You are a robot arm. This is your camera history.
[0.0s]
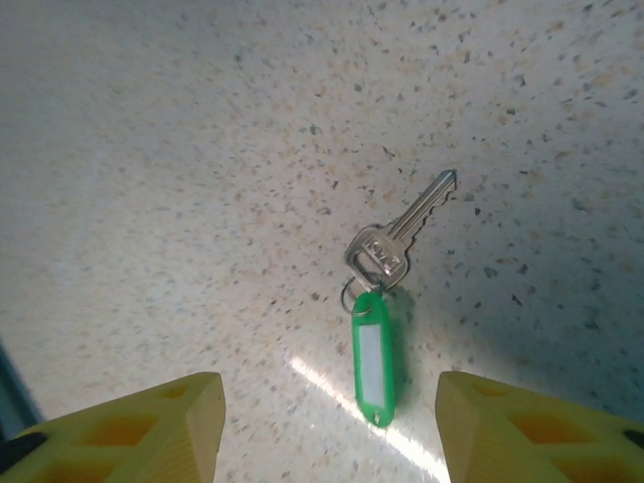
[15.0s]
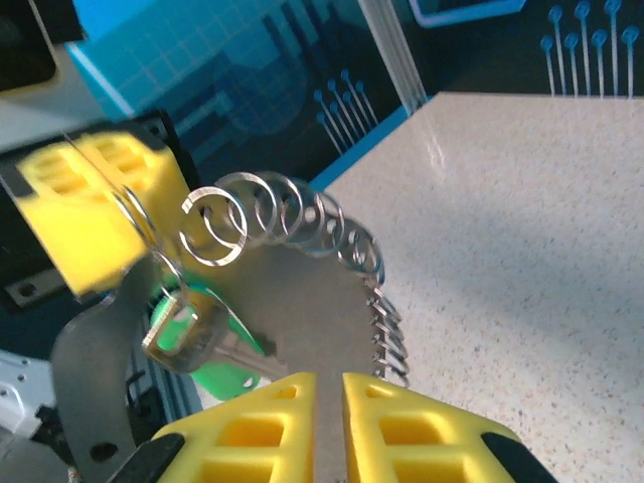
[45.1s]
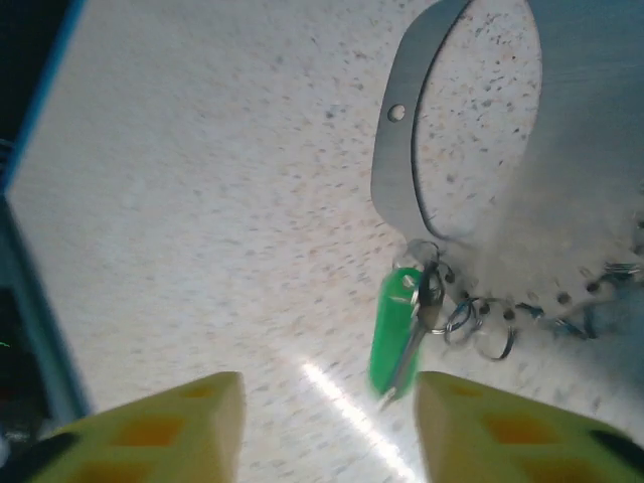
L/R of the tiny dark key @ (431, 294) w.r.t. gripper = right
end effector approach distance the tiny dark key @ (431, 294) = 67mm
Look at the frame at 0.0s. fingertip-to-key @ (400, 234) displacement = right by 27mm, then up by 10mm, then forward by 67mm
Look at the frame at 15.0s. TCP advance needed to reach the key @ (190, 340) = 21mm
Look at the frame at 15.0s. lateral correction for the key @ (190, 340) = left
